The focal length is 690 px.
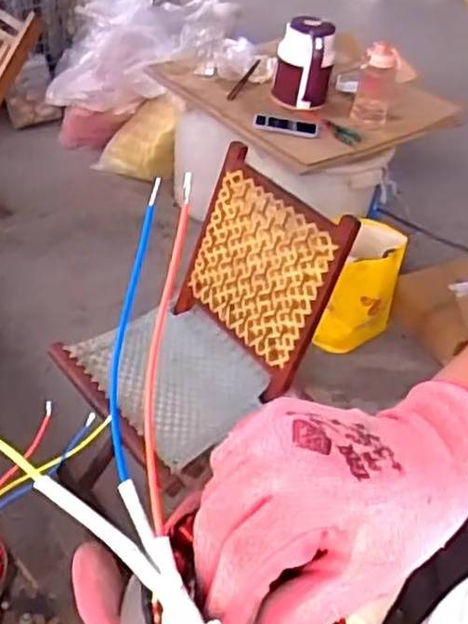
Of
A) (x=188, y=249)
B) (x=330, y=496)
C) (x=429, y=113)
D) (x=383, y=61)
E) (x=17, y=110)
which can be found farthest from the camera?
(x=17, y=110)

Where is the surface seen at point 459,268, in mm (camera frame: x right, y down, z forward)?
(658, -130, 2062)

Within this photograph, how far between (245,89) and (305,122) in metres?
0.22

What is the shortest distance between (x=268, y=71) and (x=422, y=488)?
6.029ft

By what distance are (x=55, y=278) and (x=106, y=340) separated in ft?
2.31

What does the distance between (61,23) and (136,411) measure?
6.354 feet

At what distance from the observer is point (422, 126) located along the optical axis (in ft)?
6.00

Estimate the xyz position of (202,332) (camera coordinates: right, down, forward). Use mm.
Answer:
(-59, 37, 1314)

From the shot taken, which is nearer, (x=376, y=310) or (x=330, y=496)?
(x=330, y=496)

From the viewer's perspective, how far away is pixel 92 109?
86.91 inches

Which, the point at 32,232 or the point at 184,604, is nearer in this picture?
the point at 184,604

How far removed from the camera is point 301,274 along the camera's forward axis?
3.713 feet

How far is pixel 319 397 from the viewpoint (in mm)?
1760

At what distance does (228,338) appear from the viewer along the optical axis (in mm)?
1289

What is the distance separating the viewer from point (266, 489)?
0.884 ft

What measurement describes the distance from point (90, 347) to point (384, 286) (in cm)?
83.6

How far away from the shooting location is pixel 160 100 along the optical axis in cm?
225.5

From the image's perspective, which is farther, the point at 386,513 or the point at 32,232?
the point at 32,232

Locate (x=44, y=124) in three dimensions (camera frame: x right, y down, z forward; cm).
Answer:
(-72.2, -70.9, 253.4)

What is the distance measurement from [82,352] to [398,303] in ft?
3.32

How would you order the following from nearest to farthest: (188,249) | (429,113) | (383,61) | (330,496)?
1. (330,496)
2. (383,61)
3. (429,113)
4. (188,249)

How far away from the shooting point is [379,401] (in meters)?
1.78

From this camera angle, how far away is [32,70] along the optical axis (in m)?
2.44
